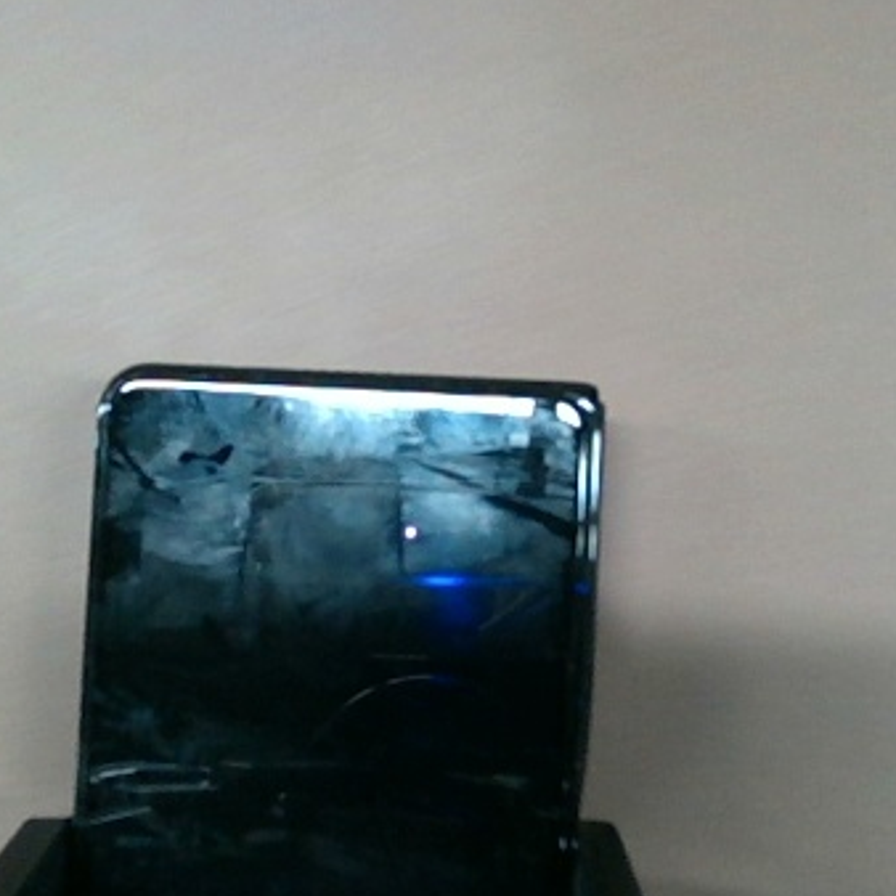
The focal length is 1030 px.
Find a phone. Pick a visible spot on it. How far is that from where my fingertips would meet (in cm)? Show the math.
Where the fingertips would meet: at (326, 865), depth ≈ 16.4 cm
Phone: at (348, 560), depth ≈ 14.0 cm
Ahead = object depth - fingertip depth = 14.0 - 16.4 = -2.4 cm
Right of the fingertips ≈ 0.5 cm
Down from the fingertips ≈ -5.0 cm
Distance = sqrt(ahead^2 + right^2 + down^2) = sqrt((-2.4)^2 + 0.5^2 + (-5.0)^2) = 5.6 cm
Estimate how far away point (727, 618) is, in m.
0.159
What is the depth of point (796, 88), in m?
0.159
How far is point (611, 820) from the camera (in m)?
0.159
